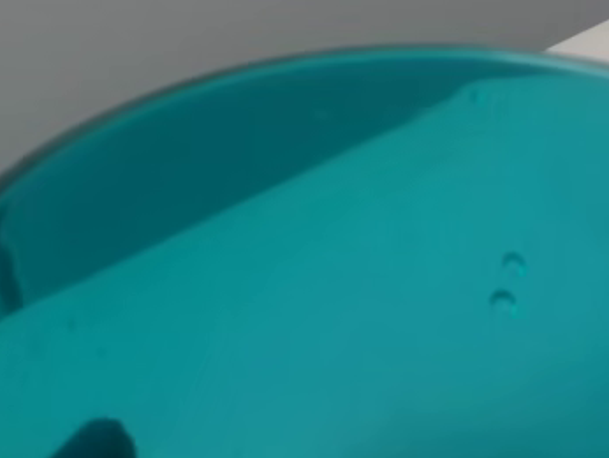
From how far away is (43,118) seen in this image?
1.249ft

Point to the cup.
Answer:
[396, 300]

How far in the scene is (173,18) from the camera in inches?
15.17

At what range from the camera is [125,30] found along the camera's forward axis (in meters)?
0.378

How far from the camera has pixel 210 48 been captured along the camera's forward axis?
40.0 centimetres

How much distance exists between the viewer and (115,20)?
1.227ft

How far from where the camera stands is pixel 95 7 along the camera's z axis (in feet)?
1.205

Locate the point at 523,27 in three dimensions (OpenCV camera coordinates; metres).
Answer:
(0.098, -0.090, 0.474)

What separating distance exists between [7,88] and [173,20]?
2.45 inches

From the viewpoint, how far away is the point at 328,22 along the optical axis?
420mm

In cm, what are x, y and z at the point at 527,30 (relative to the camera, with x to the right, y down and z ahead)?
(10.0, -8.9, 47.6)

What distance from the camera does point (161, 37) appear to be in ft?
1.269
